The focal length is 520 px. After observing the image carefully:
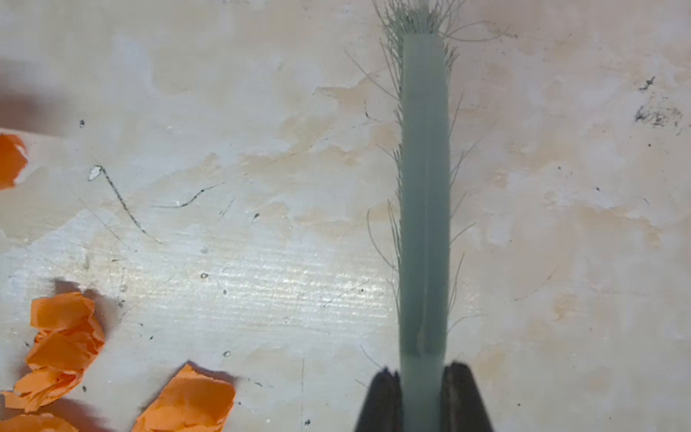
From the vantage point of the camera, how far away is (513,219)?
10.23 inches

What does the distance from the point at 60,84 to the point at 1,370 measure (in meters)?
0.129

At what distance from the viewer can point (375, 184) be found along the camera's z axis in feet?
0.828

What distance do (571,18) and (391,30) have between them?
8.9 centimetres

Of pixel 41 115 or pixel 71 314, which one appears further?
pixel 71 314

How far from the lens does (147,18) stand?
0.740ft

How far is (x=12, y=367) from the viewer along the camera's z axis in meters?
0.280

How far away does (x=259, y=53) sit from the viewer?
0.231 m

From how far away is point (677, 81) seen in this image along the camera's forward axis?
0.775 ft

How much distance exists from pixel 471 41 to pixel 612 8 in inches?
2.87

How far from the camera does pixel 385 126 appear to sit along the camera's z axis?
24.3 cm

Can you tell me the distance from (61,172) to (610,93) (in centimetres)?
25.8

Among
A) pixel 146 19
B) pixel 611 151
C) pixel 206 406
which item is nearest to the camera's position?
pixel 146 19

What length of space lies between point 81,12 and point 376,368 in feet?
0.681

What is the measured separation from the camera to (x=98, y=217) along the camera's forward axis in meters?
0.256

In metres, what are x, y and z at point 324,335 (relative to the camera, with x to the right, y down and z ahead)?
(-0.008, 0.052, 0.279)

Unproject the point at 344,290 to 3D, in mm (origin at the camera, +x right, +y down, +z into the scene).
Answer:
(1, 32, 271)

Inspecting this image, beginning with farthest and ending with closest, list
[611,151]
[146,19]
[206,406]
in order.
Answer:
[206,406] > [611,151] > [146,19]

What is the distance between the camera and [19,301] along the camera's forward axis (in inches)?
10.58

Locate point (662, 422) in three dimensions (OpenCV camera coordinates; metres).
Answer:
(0.184, 0.109, 0.303)

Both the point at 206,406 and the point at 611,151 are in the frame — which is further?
the point at 206,406

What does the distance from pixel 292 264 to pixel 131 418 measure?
10.4 centimetres
